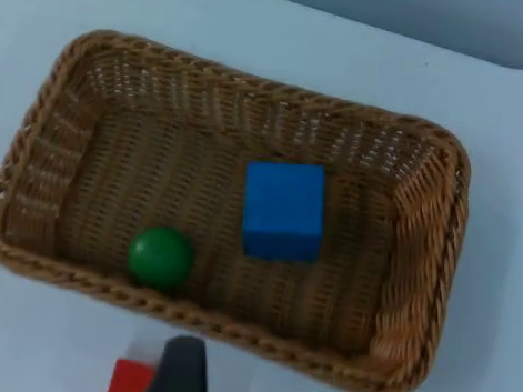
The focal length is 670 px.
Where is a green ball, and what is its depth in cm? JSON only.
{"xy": [161, 253], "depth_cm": 43.7}
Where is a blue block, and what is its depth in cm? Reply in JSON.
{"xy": [282, 223], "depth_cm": 42.4}
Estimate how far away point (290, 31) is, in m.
0.560
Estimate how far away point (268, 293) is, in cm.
46.4
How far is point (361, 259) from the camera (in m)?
0.471
